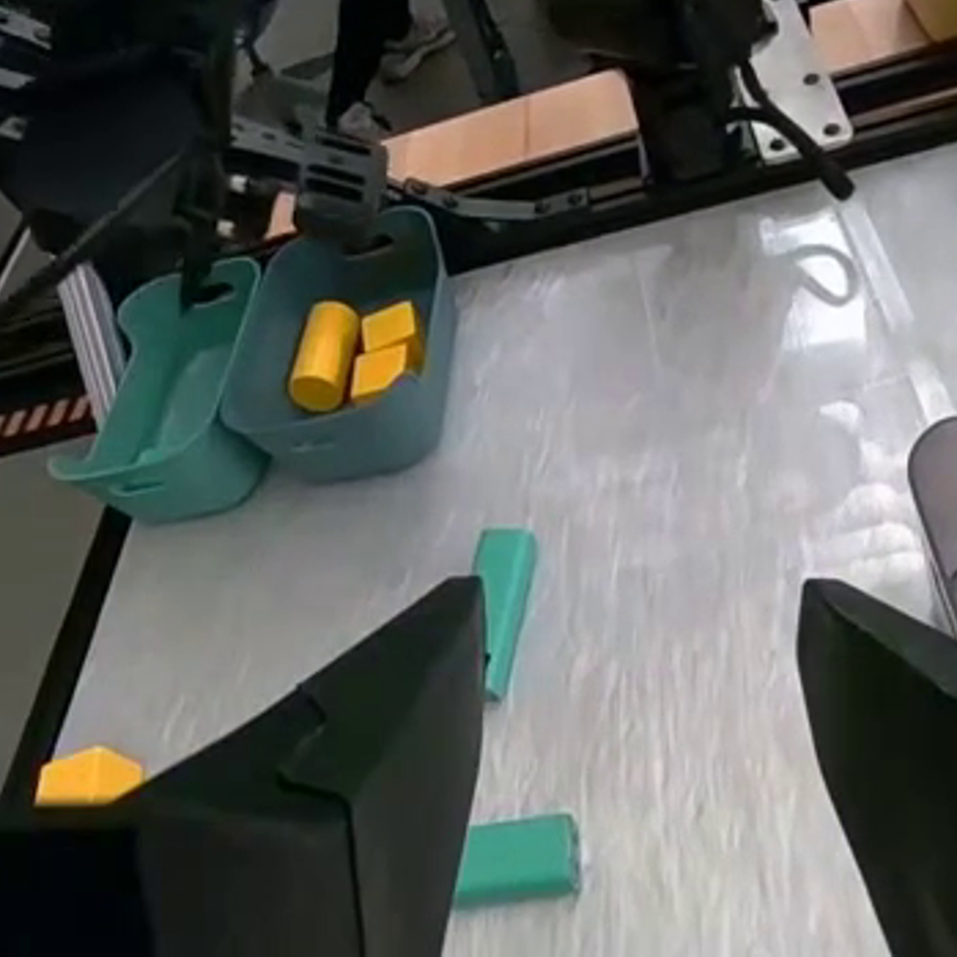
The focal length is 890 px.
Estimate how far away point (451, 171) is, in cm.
65.0
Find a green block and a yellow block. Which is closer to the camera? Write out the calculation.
Green block: at (522, 851), depth ≈ 31.9 cm
Yellow block: at (83, 780), depth ≈ 37.7 cm
Depths: 31.9 < 37.7
Answer: green block
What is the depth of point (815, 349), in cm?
43.7
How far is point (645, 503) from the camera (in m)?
0.41
